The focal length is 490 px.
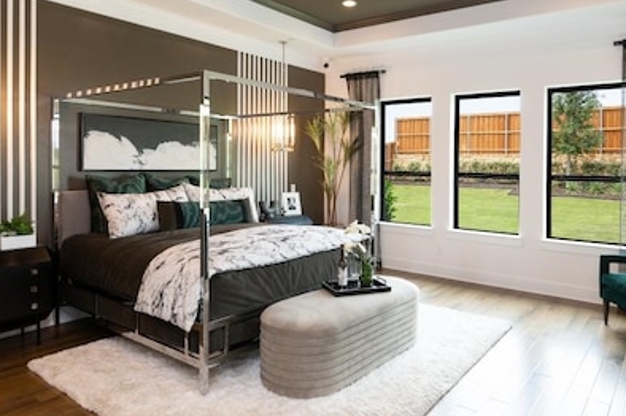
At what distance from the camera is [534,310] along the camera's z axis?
4.98 m

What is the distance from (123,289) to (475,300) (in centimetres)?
353

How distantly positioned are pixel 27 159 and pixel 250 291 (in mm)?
2432

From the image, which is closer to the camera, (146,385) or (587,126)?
(146,385)

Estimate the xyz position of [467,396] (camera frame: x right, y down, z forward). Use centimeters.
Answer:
(100, 119, 321)

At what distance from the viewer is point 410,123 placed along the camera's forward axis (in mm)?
6651

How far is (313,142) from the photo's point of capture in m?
7.08

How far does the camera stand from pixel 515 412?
3.01m

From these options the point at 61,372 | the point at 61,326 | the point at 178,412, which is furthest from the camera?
the point at 61,326

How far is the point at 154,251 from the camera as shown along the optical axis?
3667 millimetres

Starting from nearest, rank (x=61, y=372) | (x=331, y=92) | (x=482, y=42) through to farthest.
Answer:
1. (x=61, y=372)
2. (x=482, y=42)
3. (x=331, y=92)

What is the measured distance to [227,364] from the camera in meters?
3.65

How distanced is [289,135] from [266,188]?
0.77 m

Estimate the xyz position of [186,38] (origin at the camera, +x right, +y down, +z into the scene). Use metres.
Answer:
(-1.40, -1.90, 5.43)

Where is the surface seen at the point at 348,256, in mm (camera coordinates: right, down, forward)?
(294, 377, 3975)

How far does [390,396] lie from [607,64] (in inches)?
165

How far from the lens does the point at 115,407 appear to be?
3.07 m

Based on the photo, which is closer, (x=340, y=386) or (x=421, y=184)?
(x=340, y=386)

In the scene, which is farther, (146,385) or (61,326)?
(61,326)

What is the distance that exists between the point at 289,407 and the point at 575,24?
15.4 feet

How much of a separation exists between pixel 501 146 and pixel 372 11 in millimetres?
2276

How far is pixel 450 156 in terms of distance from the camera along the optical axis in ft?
20.6

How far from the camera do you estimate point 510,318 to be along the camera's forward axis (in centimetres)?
472
